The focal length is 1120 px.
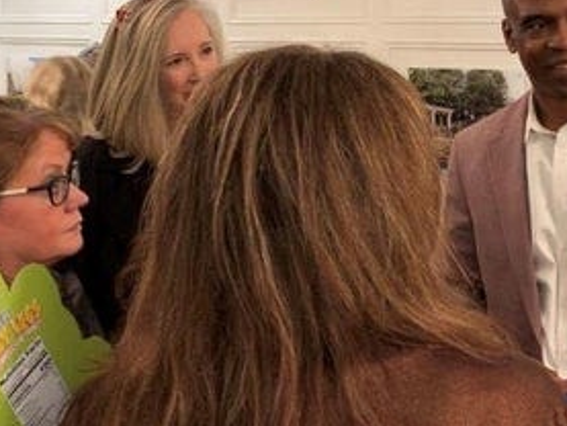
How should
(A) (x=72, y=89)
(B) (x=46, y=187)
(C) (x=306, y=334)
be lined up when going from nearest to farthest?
(C) (x=306, y=334)
(B) (x=46, y=187)
(A) (x=72, y=89)

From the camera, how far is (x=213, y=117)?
3.33ft

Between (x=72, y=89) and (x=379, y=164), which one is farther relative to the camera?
(x=72, y=89)

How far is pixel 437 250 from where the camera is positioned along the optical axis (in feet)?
3.37

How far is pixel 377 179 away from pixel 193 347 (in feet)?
0.72

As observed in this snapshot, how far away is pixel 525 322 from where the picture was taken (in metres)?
2.02

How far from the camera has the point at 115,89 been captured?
7.10 feet

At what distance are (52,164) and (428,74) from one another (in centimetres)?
424

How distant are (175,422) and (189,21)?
1.33 m

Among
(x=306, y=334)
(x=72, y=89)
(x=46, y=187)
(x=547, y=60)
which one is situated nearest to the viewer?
(x=306, y=334)

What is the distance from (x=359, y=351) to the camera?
97cm

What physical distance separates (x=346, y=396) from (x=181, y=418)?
0.15 m

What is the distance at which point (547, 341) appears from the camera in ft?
6.61

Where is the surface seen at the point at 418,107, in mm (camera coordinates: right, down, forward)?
(124, -97, 1025)

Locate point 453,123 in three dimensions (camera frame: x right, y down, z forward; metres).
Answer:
(0.86, -0.45, 5.62)

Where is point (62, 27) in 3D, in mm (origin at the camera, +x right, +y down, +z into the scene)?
(-1376, -1158, 7140)

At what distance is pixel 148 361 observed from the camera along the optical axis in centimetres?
101

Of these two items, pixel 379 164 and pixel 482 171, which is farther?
pixel 482 171

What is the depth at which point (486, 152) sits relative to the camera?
6.94 ft

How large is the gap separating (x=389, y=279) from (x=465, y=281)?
91 cm

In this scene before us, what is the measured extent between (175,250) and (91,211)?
42.4 inches

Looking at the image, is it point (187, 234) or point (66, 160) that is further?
point (66, 160)

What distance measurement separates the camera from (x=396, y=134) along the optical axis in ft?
3.26
